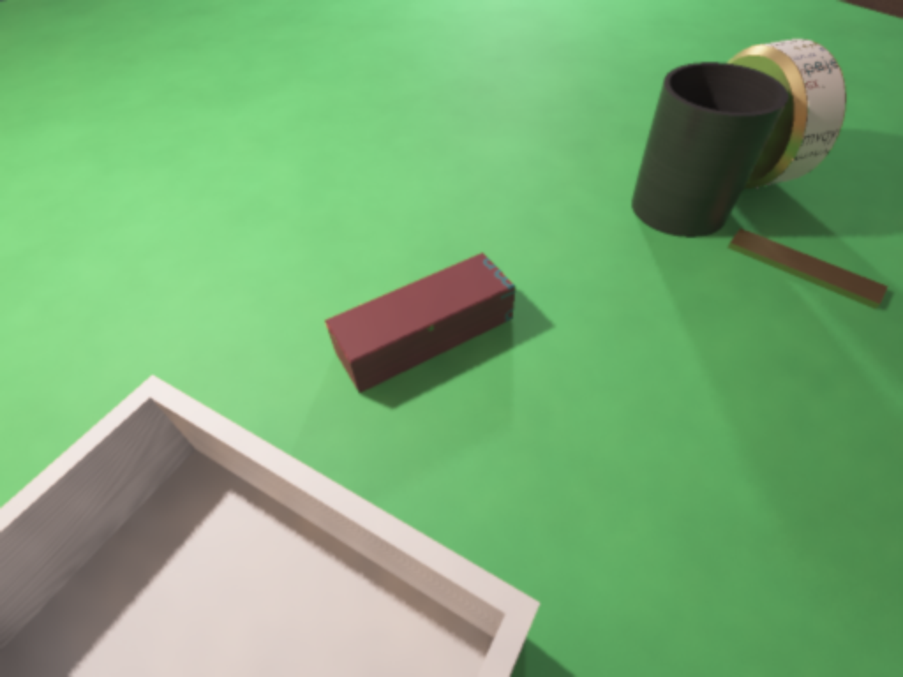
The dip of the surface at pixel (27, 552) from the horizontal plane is 90°.
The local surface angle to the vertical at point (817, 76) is 57°.
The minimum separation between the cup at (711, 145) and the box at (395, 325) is 0.120 meters.
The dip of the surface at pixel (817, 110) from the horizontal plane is 58°.
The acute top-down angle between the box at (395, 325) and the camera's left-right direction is 31°.
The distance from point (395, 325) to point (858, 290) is 0.257 meters.
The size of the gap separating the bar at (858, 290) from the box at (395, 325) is 0.148 meters.
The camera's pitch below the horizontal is 50°.
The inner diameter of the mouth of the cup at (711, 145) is 0.058 meters.
